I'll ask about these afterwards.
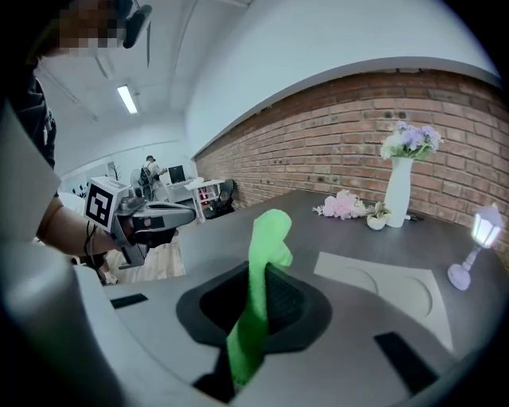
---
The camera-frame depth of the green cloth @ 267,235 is 11 cm.
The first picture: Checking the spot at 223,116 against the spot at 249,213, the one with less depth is the spot at 249,213.
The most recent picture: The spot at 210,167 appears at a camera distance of 242 cm.
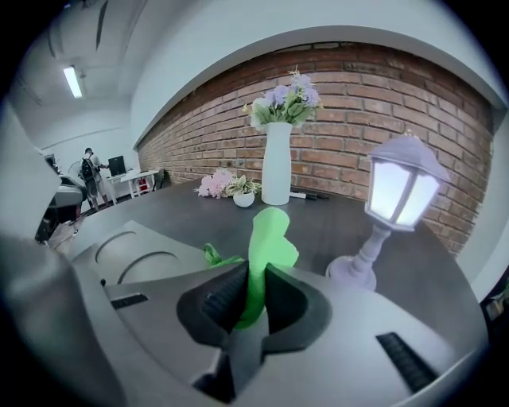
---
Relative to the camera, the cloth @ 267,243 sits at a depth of 10 cm.
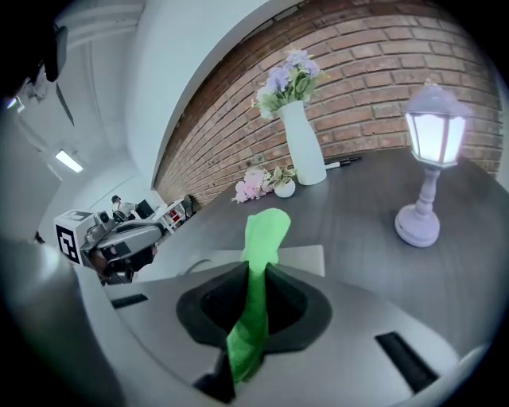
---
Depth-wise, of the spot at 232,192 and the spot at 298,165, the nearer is the spot at 298,165.
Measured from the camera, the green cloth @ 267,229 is 12 cm away.
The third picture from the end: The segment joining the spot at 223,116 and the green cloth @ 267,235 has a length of 154 cm.
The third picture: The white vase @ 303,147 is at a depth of 30 cm.
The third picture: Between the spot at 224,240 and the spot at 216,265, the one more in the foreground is the spot at 216,265.
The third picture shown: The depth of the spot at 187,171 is 124 cm.
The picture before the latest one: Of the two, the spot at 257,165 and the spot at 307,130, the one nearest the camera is the spot at 307,130.
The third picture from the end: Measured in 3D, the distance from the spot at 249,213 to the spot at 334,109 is 74 cm.
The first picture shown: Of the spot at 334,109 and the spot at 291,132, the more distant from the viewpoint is the spot at 291,132.
